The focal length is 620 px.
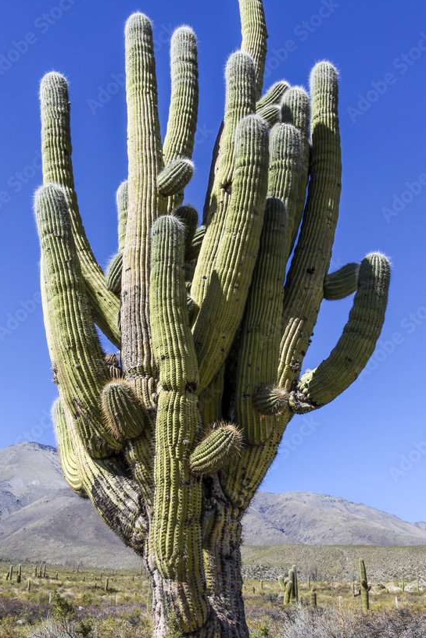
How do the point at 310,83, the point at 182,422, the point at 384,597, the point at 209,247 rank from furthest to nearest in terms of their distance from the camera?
the point at 384,597 → the point at 310,83 → the point at 209,247 → the point at 182,422

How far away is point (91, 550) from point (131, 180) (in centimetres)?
7611

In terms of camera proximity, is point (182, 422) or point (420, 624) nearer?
point (182, 422)

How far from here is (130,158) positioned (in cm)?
690

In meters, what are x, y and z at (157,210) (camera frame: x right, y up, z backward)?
(-0.59, 1.16, -6.57)

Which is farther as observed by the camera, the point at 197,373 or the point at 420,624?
the point at 420,624

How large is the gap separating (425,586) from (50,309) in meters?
33.0

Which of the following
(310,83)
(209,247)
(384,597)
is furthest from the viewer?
(384,597)

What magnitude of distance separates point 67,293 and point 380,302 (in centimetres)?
349

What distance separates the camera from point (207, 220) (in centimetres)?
715

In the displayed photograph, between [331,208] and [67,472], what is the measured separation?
4.33m

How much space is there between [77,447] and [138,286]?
1.76 meters

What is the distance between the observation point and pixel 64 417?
271 inches

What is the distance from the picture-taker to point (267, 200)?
6894 millimetres

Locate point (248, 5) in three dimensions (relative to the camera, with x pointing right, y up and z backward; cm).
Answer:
(49, 437, -865)

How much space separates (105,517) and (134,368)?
154cm

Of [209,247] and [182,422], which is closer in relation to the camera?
[182,422]

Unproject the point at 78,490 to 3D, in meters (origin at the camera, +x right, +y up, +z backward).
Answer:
(-1.44, -1.84, -6.53)

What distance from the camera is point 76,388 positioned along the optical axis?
586 cm

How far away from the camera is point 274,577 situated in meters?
39.4

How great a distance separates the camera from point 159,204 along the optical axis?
21.7ft

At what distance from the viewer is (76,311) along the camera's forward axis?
19.6 feet

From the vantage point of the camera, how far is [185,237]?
631 cm
